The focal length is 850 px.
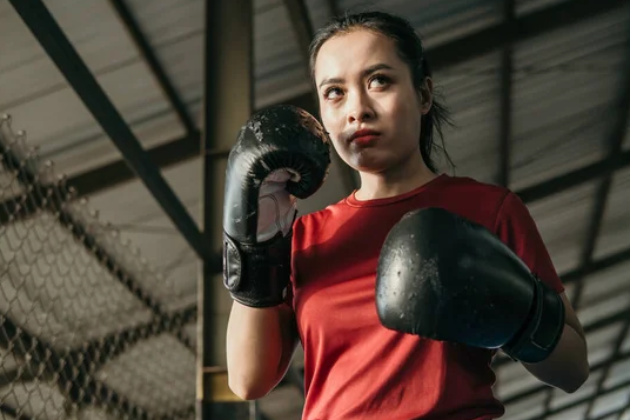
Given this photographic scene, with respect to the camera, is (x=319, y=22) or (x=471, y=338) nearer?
(x=471, y=338)

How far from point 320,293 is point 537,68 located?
5959 millimetres

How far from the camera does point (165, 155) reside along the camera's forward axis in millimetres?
6027

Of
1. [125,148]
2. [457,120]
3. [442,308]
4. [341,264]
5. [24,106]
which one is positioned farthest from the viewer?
[457,120]

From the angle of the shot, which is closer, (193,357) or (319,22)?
(319,22)

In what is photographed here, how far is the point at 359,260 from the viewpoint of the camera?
127cm

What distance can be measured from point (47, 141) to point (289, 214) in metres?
4.65

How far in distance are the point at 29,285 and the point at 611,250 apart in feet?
23.3

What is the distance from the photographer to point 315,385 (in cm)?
124

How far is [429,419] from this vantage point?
111 cm

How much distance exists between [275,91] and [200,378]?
10.4 ft

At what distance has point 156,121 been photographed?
19.4 feet

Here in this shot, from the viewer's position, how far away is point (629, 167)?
28.2ft

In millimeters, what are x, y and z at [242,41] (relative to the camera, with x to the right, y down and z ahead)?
(-325, -757, 3819)

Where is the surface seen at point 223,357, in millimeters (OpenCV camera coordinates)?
(-355, 573, 3321)

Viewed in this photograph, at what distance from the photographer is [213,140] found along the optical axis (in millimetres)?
3641

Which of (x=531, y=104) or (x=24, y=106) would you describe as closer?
(x=24, y=106)

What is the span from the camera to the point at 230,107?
3.67 metres

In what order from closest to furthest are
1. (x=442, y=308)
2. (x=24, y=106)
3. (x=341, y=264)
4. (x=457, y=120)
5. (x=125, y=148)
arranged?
(x=442, y=308)
(x=341, y=264)
(x=125, y=148)
(x=24, y=106)
(x=457, y=120)

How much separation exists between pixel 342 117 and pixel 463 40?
5354 millimetres

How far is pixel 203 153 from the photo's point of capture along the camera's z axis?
3644mm

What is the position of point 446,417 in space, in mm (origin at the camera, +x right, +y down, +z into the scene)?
(172, 272, 1118)

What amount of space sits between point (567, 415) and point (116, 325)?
1229cm
